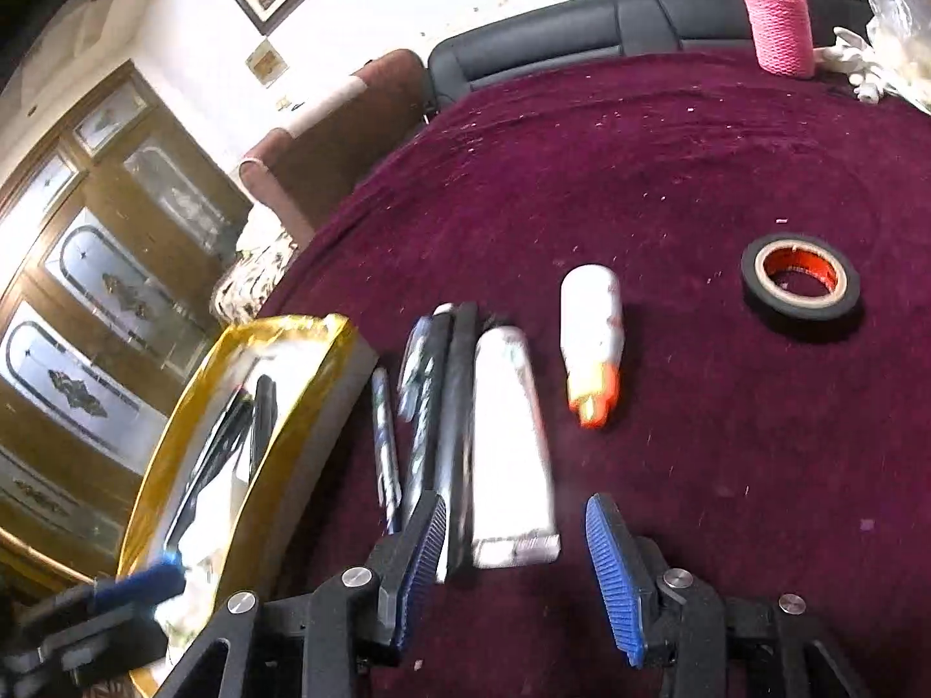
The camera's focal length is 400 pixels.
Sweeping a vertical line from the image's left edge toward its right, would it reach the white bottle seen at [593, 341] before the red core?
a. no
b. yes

b

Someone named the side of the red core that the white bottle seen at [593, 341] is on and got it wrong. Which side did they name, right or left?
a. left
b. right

b

